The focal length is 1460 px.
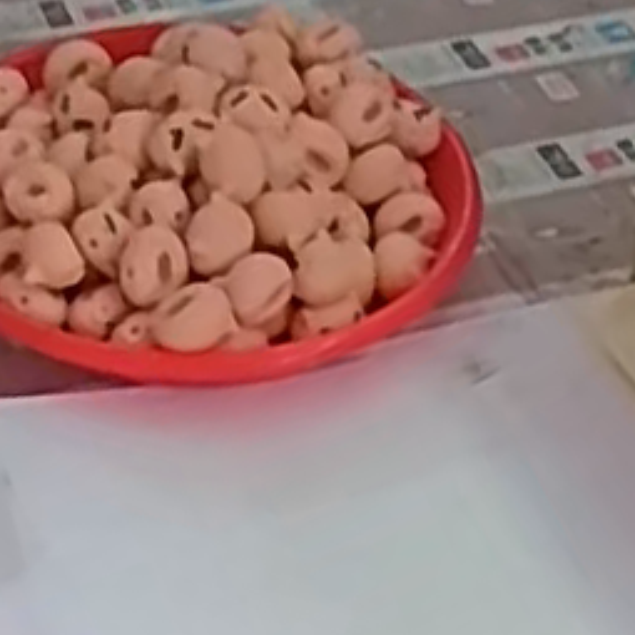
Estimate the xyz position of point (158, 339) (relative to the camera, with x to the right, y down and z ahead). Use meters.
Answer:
(-0.060, 0.009, 0.546)

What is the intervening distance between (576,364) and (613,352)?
0.054ft

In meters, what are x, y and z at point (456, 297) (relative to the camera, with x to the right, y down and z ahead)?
(0.058, -0.008, 0.611)

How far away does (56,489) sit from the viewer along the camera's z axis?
511 millimetres

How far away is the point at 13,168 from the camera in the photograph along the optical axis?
606mm

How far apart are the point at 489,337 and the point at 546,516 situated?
0.089 meters

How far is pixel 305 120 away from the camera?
0.622 metres

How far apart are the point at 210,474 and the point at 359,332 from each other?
0.277 ft

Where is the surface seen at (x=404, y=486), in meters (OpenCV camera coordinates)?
(0.032, 0.062, 0.529)

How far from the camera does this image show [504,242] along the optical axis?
2.112ft

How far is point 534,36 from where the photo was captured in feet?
2.539

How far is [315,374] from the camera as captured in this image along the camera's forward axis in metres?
0.561

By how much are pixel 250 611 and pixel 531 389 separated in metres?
0.156

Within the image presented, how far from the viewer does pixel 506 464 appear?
1.775 ft

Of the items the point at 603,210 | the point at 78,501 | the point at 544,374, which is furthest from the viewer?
the point at 603,210

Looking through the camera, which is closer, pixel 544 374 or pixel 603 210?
pixel 544 374

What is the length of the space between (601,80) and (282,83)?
0.639 ft

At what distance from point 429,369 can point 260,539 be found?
0.107 meters

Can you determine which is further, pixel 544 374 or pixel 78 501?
pixel 544 374

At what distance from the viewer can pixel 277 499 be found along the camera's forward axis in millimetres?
522

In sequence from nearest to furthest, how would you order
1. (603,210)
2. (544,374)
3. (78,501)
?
(78,501) → (544,374) → (603,210)

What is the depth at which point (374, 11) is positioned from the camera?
78.4 centimetres
